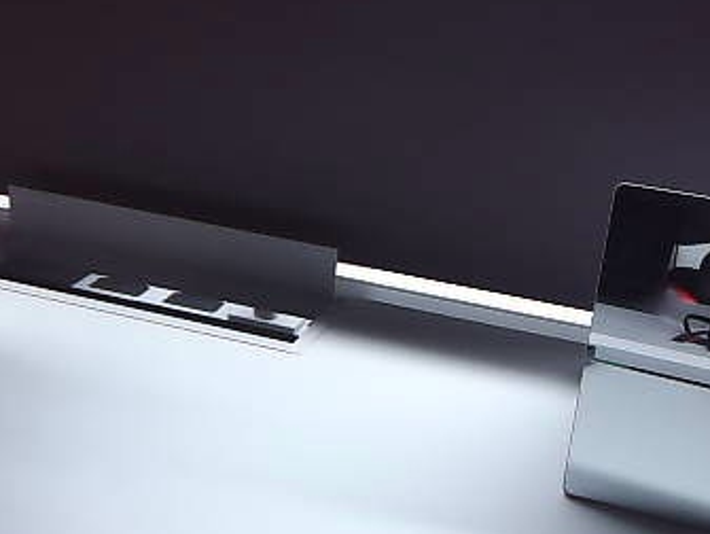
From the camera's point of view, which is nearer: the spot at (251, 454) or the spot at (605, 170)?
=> spot at (251, 454)
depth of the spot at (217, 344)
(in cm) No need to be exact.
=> 88
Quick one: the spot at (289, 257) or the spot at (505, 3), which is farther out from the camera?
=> spot at (289, 257)
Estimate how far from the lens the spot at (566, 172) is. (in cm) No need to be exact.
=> 85
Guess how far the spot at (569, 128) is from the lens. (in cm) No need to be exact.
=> 83
